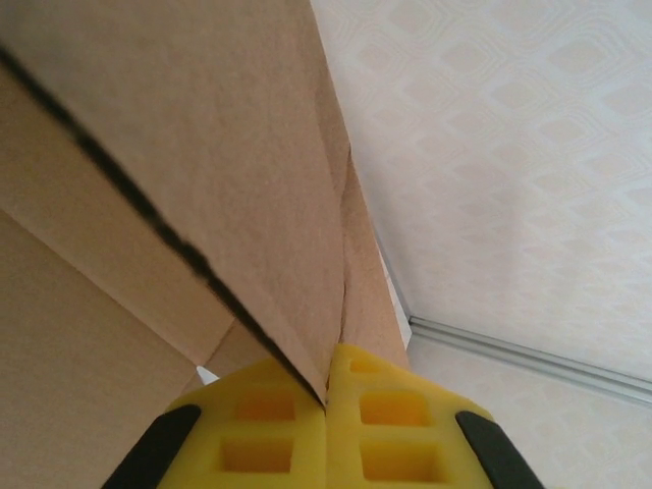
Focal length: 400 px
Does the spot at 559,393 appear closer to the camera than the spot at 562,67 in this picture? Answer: no
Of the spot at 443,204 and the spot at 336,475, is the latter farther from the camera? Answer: no
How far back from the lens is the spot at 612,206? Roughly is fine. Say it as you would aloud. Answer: fourteen inches
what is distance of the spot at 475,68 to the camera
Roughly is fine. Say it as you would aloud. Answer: eleven inches
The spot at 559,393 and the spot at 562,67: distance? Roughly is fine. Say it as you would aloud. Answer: twenty-five inches
